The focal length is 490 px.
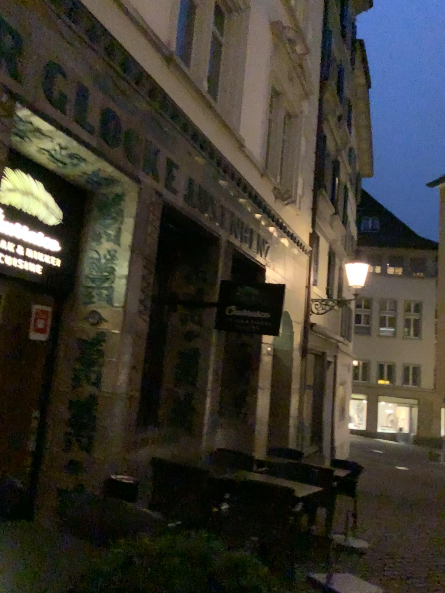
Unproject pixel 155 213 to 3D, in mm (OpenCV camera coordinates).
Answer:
(-638, -741, 4707)

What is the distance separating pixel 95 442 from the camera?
13.6 feet

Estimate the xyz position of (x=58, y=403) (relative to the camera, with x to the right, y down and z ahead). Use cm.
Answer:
(-141, 97, 420)

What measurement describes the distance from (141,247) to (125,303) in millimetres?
556

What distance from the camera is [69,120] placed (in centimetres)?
361

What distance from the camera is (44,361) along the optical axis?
4363 millimetres

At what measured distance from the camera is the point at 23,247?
149 inches

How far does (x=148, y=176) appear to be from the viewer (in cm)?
459

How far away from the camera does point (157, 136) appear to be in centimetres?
471

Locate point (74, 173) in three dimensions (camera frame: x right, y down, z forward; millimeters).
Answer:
(-1184, -935, 3930)

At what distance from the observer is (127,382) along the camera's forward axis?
4203 mm

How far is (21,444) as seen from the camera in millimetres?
4402

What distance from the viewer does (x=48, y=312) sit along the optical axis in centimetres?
437

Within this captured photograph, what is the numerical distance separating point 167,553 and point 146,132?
3912 millimetres

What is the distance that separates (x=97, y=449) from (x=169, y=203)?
2.39 metres
